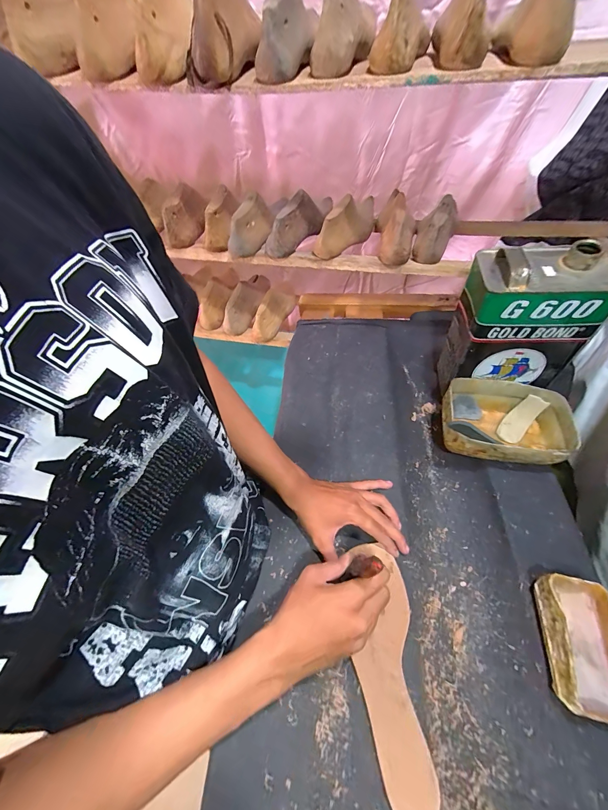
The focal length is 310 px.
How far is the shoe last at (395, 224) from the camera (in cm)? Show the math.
Edges: (395, 189), (395, 267)
Actual span: about 14.5 cm
Apparent span = 267 - 189 = 78 px
Depth = focal length * actual span / apparent span = 310 * 14.5 / 78 = 57.6 cm
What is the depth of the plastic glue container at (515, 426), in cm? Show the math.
Edges: (440, 413), (577, 431)
Actual span: about 22.4 cm
Apparent span = sqrt((577 - 440)^2 + (431 - 413)^2) = 138 px
Depth = focal length * actual span / apparent span = 310 * 22.4 / 138 = 50.3 cm
